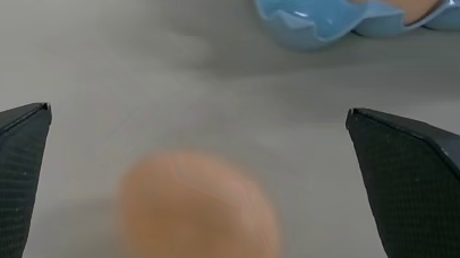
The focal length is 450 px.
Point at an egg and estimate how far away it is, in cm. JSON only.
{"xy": [197, 221], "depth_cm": 12.1}
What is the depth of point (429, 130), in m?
0.079
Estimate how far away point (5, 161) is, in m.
0.075
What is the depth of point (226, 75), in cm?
20.8
